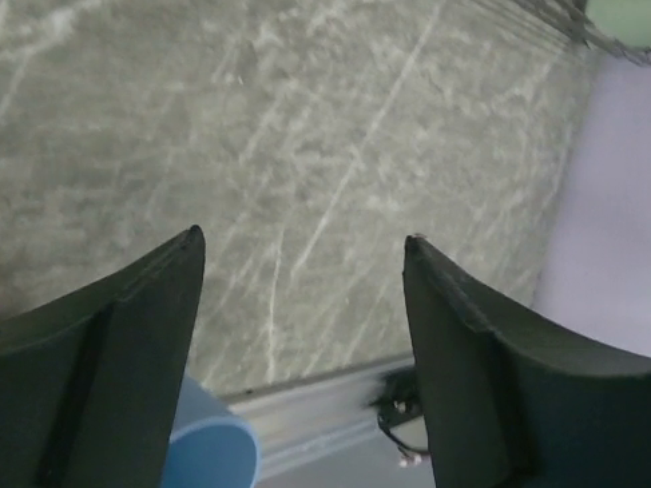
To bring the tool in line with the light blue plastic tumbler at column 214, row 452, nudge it left.
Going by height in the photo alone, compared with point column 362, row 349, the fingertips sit higher.
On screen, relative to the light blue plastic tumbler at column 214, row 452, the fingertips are higher.
